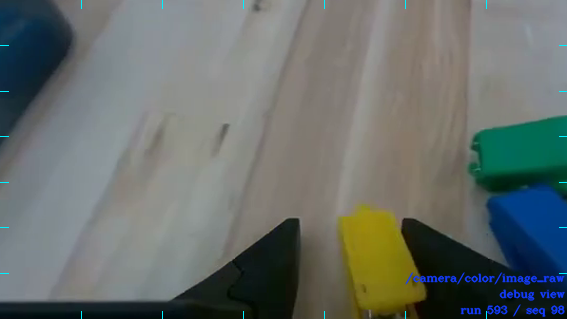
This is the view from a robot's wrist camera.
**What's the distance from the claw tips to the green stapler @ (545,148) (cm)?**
Something like 6.4 cm.

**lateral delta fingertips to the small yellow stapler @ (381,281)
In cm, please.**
That's 0.5 cm to the right.

